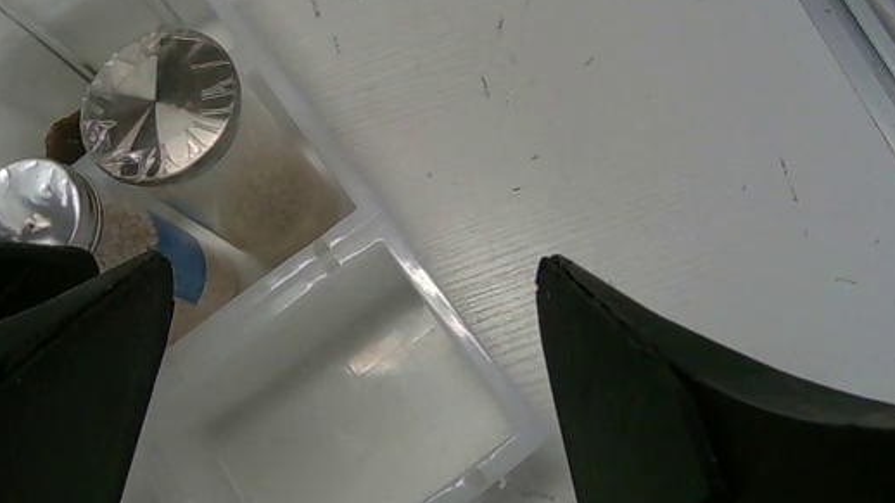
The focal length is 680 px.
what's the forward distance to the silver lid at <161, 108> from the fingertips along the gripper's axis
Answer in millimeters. 114 mm
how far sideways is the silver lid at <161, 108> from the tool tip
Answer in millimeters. Left by 82 mm
